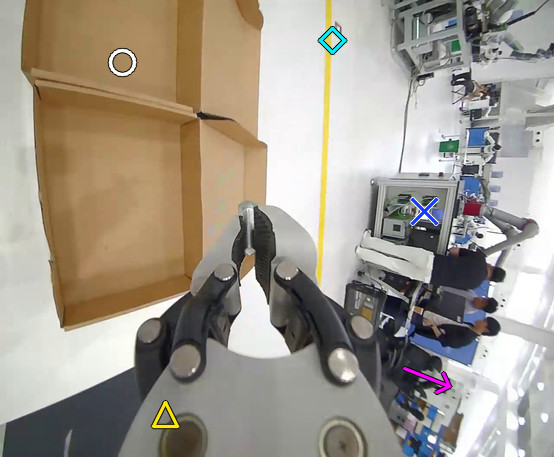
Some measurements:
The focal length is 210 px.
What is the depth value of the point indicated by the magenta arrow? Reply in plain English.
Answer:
The distance between the camera and the point indicated by the magenta arrow comes out to 9.4 ft.
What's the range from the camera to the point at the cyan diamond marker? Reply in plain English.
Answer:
Along the camera's viewing axis, the point at the cyan diamond marker is 5.9 ft out.
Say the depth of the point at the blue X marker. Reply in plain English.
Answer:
The camera is separated from the point at the blue X marker by 9.1 ft.
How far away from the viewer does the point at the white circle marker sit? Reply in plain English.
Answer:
The scene depth at the point at the white circle marker is 1.1 ft.
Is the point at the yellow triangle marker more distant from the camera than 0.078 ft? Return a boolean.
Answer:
true
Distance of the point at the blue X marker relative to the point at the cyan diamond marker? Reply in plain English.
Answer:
The actual distance between the point at the cyan diamond marker and the point at the blue X marker is close to 7.8 ft.
